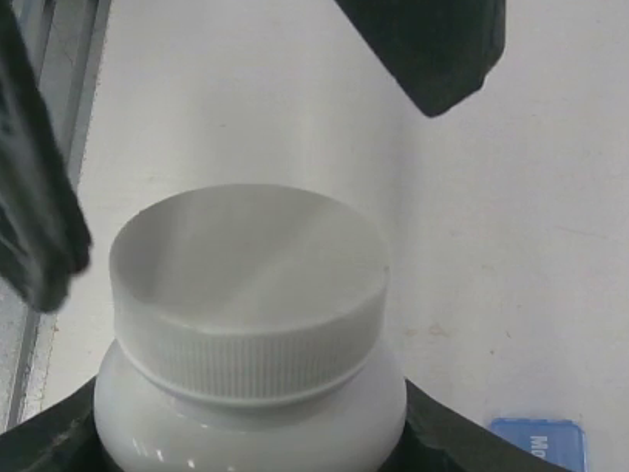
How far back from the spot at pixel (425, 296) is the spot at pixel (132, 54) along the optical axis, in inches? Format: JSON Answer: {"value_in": 2.5}
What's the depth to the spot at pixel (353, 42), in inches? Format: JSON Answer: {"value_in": 14.4}
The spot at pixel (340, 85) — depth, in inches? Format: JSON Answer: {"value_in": 14.0}
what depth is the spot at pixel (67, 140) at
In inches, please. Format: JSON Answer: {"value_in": 14.0}
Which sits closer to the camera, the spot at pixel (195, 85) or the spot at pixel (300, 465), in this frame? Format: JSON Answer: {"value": "spot at pixel (300, 465)"}
